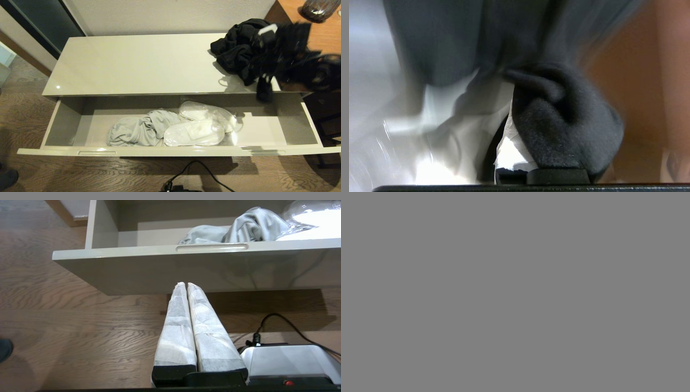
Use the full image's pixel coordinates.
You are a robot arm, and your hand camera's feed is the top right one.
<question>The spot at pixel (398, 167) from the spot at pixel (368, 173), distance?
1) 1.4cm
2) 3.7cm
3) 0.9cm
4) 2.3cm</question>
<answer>2)</answer>
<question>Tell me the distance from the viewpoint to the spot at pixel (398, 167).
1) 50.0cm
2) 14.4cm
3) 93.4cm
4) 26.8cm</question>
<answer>4)</answer>
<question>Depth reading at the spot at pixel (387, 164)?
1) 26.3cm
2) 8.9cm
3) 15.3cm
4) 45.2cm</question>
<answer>1)</answer>
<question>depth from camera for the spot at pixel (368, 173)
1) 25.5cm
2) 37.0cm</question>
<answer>1)</answer>
